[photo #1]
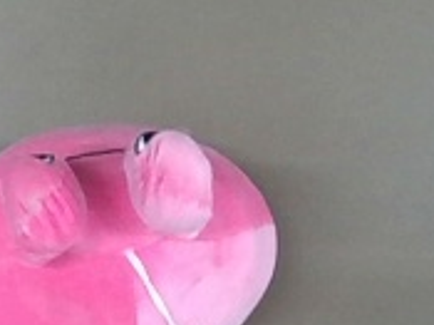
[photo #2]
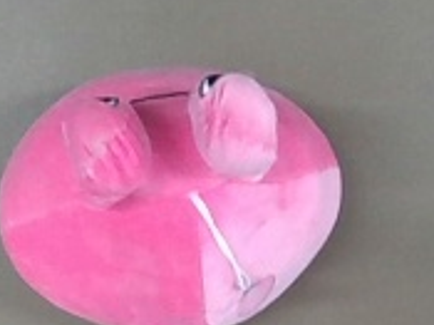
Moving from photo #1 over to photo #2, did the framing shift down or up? Down
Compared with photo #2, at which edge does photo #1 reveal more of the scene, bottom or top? Top
